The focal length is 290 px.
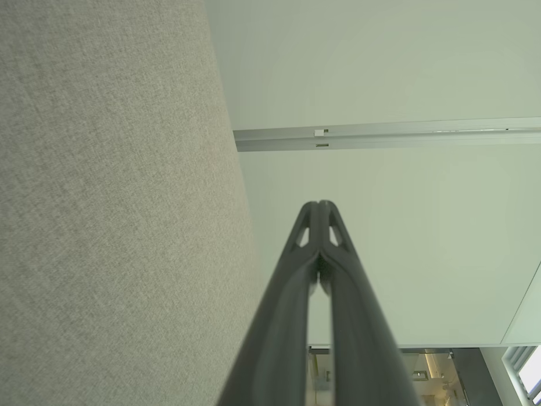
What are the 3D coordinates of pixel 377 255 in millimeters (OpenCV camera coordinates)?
(362, 174, 918)

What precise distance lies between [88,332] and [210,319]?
159 millimetres

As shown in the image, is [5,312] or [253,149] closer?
[5,312]

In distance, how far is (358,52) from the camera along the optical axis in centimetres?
60.2

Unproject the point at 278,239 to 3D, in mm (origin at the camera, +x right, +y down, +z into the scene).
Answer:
(31, 119, 952)

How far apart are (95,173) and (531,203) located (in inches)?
39.95

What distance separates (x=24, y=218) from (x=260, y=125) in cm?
64.2

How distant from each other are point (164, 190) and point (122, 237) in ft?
0.185

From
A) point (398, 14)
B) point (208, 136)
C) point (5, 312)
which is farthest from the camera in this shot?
point (398, 14)

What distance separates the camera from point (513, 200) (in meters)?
0.718

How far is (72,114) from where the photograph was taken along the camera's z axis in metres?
0.170

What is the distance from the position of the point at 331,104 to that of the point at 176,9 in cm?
47.9

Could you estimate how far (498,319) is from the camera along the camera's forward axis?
97.1 cm

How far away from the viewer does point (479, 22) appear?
521 mm

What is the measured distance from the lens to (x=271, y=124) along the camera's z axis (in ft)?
2.427

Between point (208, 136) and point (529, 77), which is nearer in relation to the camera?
point (208, 136)

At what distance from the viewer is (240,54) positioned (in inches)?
25.97

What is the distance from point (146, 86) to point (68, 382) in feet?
0.657

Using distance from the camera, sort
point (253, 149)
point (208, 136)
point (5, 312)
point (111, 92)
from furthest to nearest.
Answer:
point (253, 149), point (208, 136), point (111, 92), point (5, 312)

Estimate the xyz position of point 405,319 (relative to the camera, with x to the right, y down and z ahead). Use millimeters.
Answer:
(527, 454, 1049)

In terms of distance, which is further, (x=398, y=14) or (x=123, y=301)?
(x=398, y=14)

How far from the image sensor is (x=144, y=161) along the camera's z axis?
0.227 meters

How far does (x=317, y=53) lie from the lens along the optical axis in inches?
24.50
